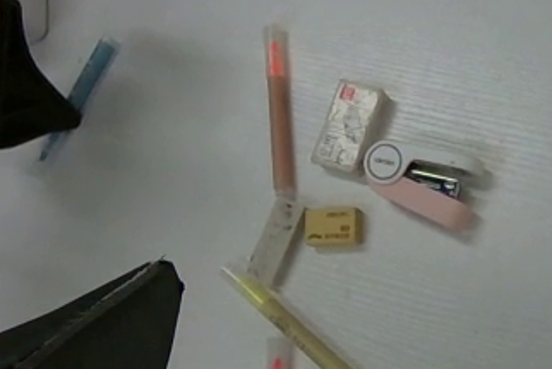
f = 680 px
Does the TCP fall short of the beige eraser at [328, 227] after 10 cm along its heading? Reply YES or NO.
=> YES.
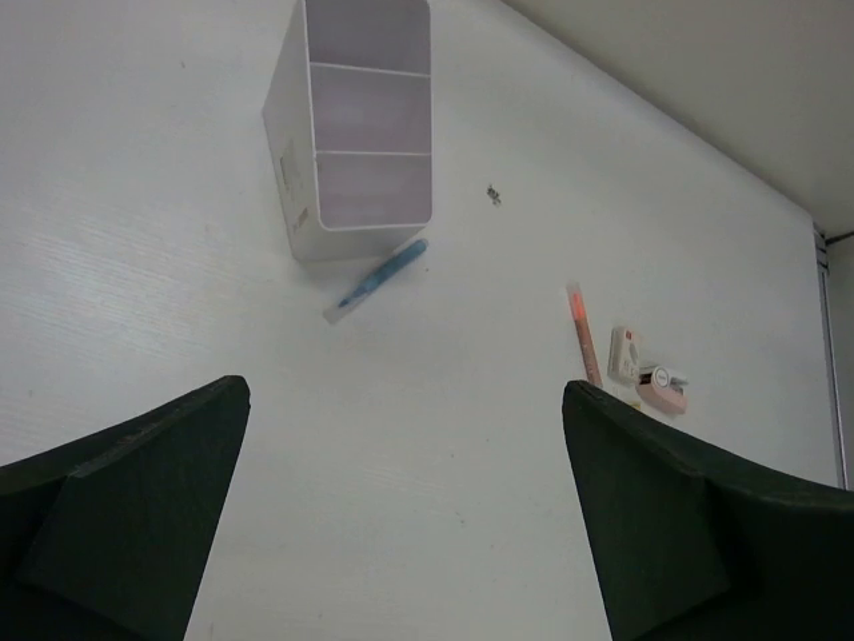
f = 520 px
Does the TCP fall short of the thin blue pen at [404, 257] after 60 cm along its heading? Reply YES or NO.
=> NO.
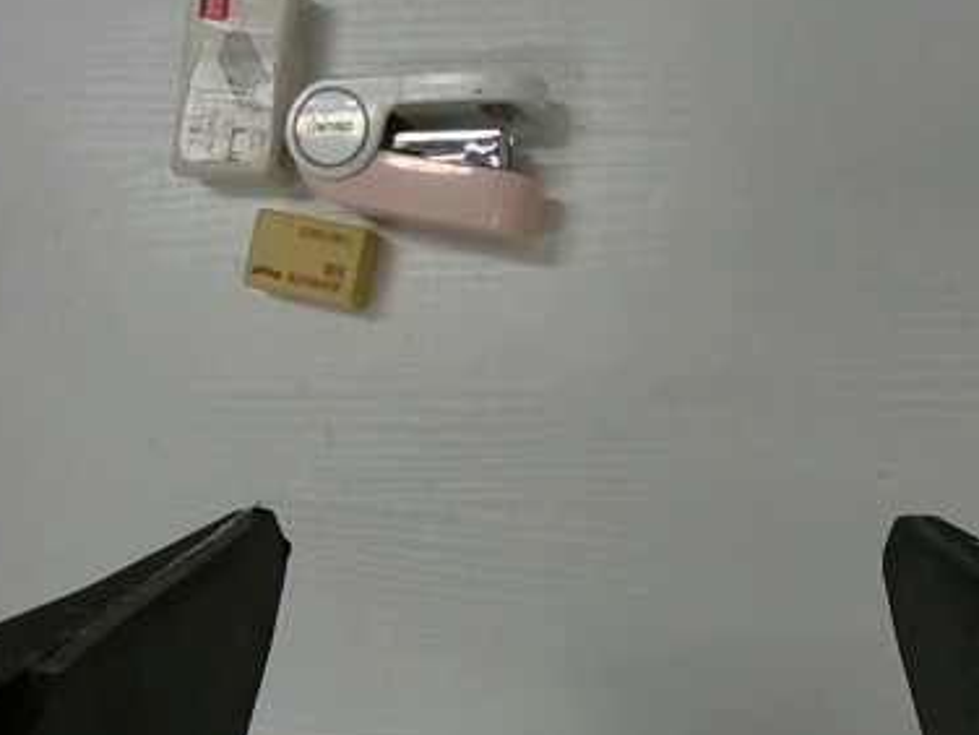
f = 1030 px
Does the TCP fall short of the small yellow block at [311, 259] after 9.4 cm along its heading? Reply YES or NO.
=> YES.
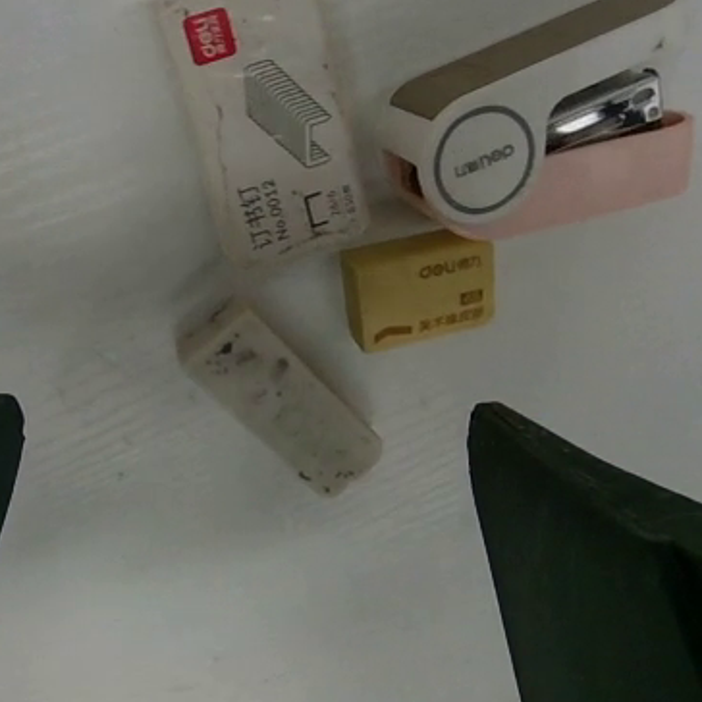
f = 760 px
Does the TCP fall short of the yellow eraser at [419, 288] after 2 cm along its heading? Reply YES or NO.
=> YES.
